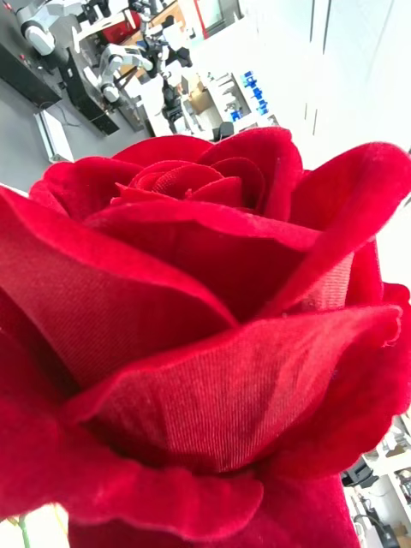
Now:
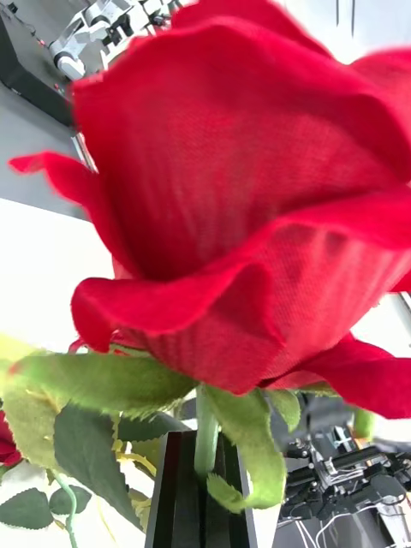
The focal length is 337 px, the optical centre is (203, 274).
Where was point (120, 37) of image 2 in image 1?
[96, 16]
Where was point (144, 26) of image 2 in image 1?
[121, 10]
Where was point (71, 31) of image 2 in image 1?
[43, 1]
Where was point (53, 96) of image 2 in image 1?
[18, 67]
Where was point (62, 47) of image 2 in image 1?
[31, 15]
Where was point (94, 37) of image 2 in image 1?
[68, 11]
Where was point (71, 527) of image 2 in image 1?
[24, 523]
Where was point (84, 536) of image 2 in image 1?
[37, 533]
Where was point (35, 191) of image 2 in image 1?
out of view
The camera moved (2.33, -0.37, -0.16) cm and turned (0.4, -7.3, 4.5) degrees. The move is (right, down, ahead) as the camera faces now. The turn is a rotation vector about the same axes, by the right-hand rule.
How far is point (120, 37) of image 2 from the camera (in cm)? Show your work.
Same point in image 1: (96, 16)
Lens distortion: too large to triangulate
Depth ≈ 220.6 cm
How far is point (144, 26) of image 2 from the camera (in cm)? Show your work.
Same point in image 1: (121, 10)
Lens distortion: too large to triangulate
Depth ≈ 231.6 cm
